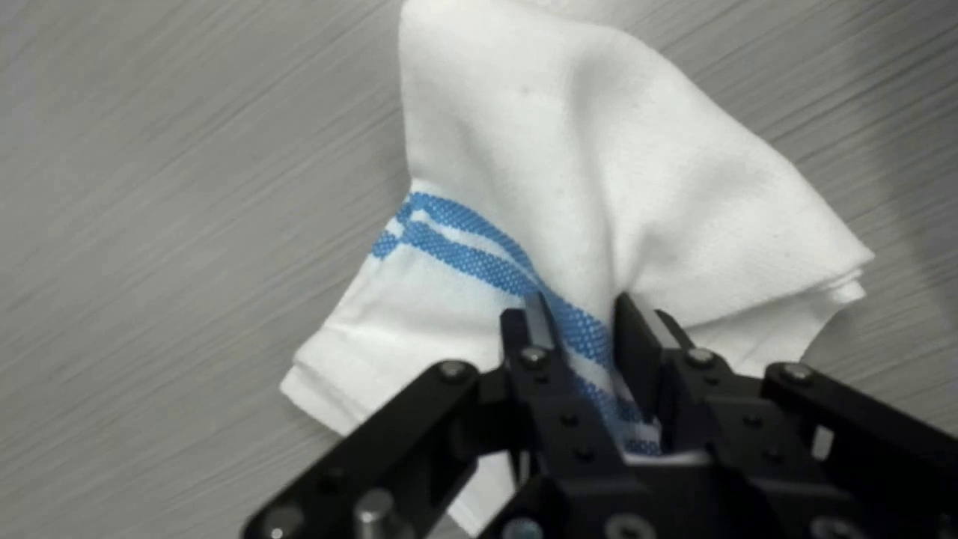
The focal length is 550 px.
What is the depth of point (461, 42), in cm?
14.4
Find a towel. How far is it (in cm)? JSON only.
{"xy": [596, 189], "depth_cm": 14.8}
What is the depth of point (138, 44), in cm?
21.4
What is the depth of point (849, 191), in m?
0.162
